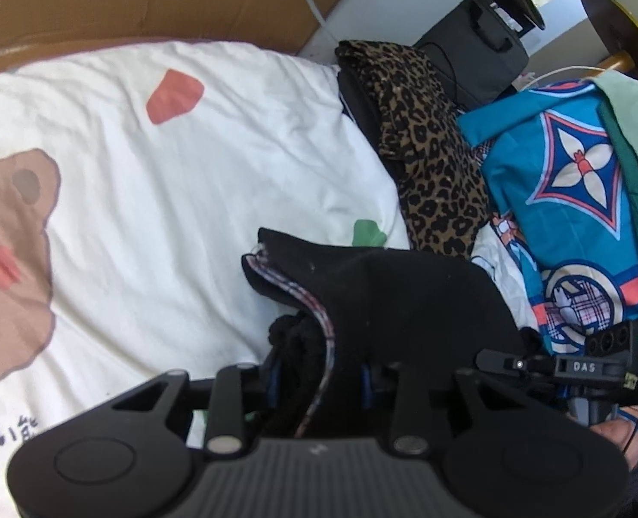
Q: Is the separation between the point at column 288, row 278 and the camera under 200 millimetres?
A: yep
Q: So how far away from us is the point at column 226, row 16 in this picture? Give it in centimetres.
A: The depth is 31.5 centimetres.
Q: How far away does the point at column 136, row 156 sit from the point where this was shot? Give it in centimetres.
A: I'd estimate 21.7 centimetres.
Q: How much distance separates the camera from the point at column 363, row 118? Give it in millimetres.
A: That's 360 millimetres.
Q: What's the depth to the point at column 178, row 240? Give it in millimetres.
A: That's 213 millimetres.
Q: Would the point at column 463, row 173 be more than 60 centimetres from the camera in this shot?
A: nope
